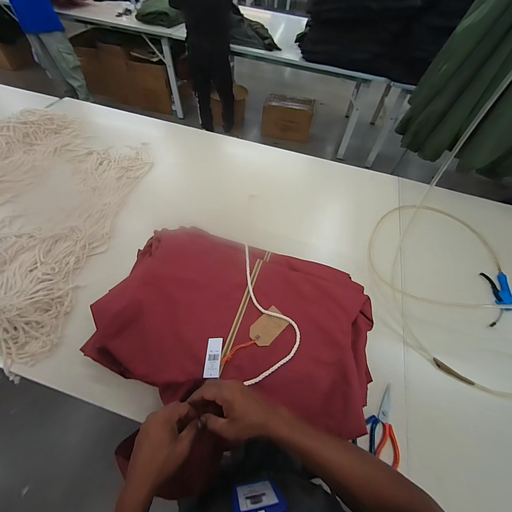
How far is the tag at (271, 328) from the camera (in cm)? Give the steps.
Opposite edges: (251, 339), (279, 311)
Real span ~ 9.8 cm
Span in the image = sqrt((279 - 251)**2 + (339 - 311)**2) = 40 px
Focal length ~ 250 px
Depth = focal length * real span / span in the image = 250 * 9.8 / 40 = 61.2 cm
